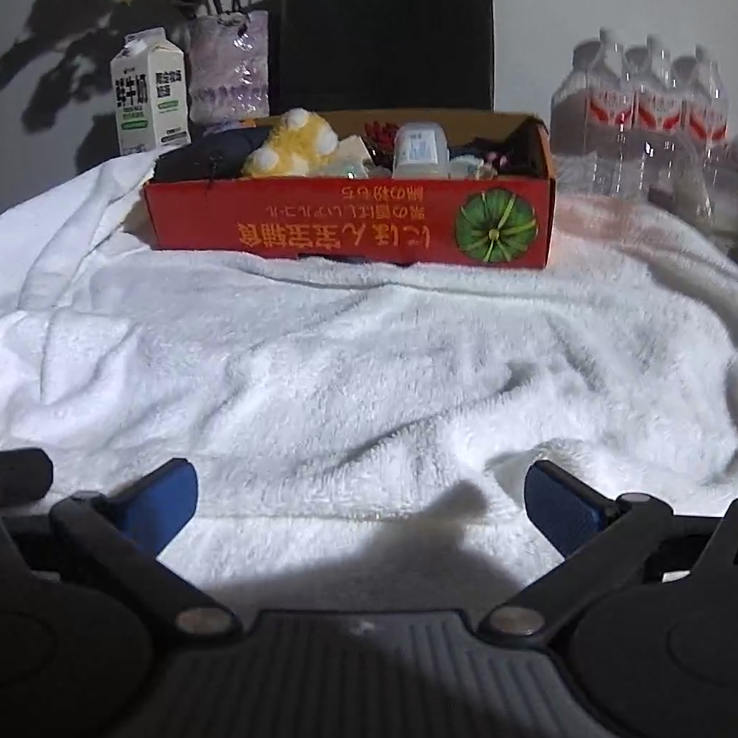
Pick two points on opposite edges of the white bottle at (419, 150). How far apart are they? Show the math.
True span ≈ 4.1 cm
Edges: (394, 150), (449, 150)
Span in pixels = 449 − 394 = 55 px
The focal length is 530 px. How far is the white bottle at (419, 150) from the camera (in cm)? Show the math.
Depth = focal length × true span ÷ span in pixels = 530 × 4.1 ÷ 55 = 39.5 cm
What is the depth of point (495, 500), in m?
0.173
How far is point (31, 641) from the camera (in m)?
0.044
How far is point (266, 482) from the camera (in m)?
0.181
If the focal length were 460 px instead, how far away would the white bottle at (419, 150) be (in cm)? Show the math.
Depth = focal length × true span ÷ span in pixels = 460 × 4.1 ÷ 55 = 34.3 cm
